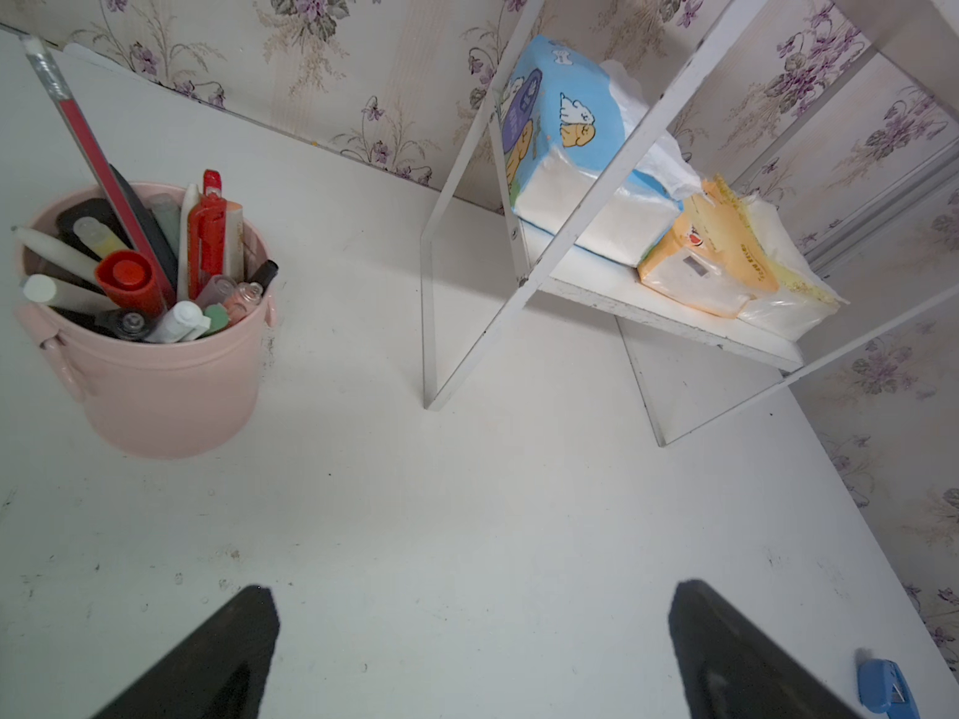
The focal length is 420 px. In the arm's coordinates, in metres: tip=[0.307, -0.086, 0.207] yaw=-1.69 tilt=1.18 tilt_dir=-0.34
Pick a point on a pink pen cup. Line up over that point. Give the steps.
Pink pen cup: at (165, 400)
Spot straight below the gripper: (315, 665)
Offset right in the picture ~ -0.104 m
Offset up in the picture ~ 0.093 m
Picture right, in the arm's axes = (cos(yaw), sin(yaw)) = (cos(-1.69), sin(-1.69)) = (-0.119, -0.993)
Picture up, in the arm's axes = (-sin(yaw), cos(yaw)) = (0.993, -0.119)
Move = offset right * picture right + offset up * picture up = -0.104 * (-0.119, -0.993) + 0.093 * (0.993, -0.119) = (0.105, 0.092) m
Target = tip + move = (0.307, -0.086) + (0.105, 0.092) = (0.412, 0.006) m
Distance to move = sqrt(0.105**2 + 0.092**2) = 0.140 m
Lined up before the move (within 0.02 m)? 0.140 >= 0.02, so no
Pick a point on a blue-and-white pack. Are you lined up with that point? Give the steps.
Blue-and-white pack: at (569, 109)
Spot straight below the gripper: (315, 665)
Offset right in the picture ~ 0.048 m
Offset up in the picture ~ 0.237 m
Picture right, in the arm's axes = (cos(yaw), sin(yaw)) = (cos(-1.69), sin(-1.69)) = (-0.119, -0.993)
Picture up, in the arm's axes = (-sin(yaw), cos(yaw)) = (0.993, -0.119)
Move = offset right * picture right + offset up * picture up = 0.048 * (-0.119, -0.993) + 0.237 * (0.993, -0.119) = (0.230, -0.076) m
Target = tip + move = (0.307, -0.086) + (0.230, -0.076) = (0.537, -0.162) m
Distance to move = sqrt(0.230**2 + (-0.076)**2) = 0.242 m
Lined up (within 0.02 m)? 0.242 >= 0.02, so no
